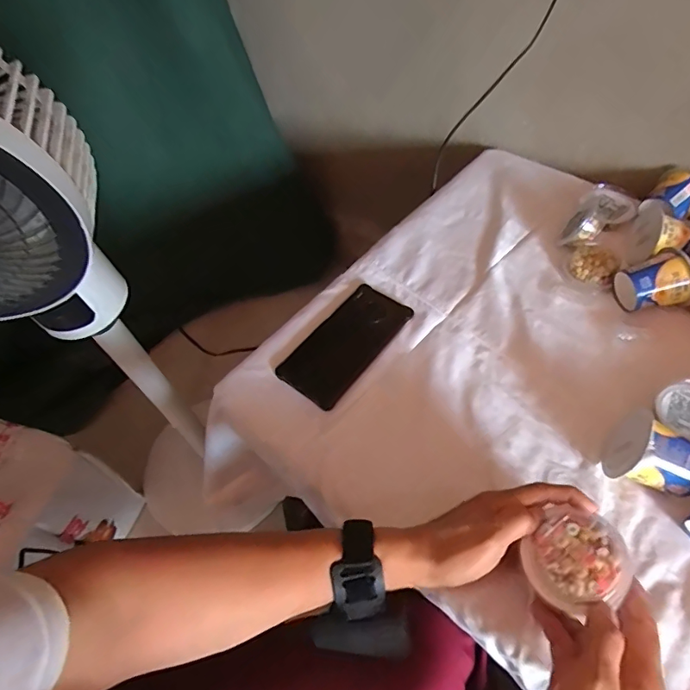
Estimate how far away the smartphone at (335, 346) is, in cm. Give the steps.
Edges: (385, 295), (299, 393)
Actual size across the view ≈ 14.4 cm
Size in pixels = √((385 - 299)² + (393 - 295)²) = 130 px
Focal length ≈ 480 px
Depth = focal length · actual size / size in pixels = 480 · 14.4 / 130 = 53.2 cm
